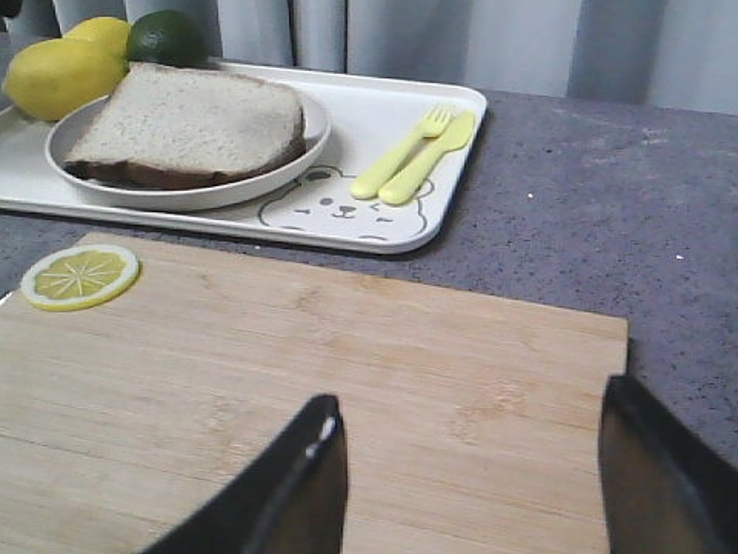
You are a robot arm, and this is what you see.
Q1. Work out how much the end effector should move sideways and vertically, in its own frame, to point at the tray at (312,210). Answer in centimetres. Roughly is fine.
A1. left by 11 cm, down by 9 cm

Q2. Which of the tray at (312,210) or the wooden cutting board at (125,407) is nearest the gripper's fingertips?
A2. the wooden cutting board

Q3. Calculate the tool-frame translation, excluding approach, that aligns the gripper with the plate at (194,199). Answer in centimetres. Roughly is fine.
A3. left by 18 cm, down by 8 cm

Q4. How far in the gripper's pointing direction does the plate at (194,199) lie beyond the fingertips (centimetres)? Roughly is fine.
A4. ~37 cm

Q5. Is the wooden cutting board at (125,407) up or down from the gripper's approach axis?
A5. down

